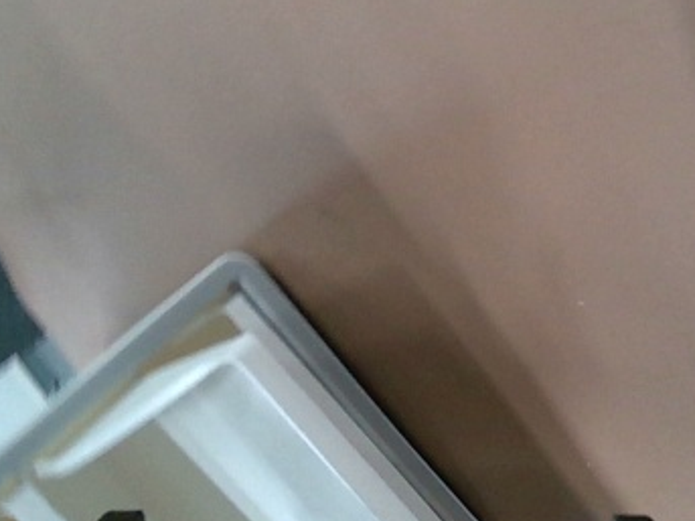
| the surface at (248, 286) observed depth | 41.4 cm |
| farther item, the surface at (363, 126) vs the surface at (477, 361) | the surface at (477, 361) |
| Euclidean the surface at (300, 335)–the surface at (363, 126) | 15.2 cm |
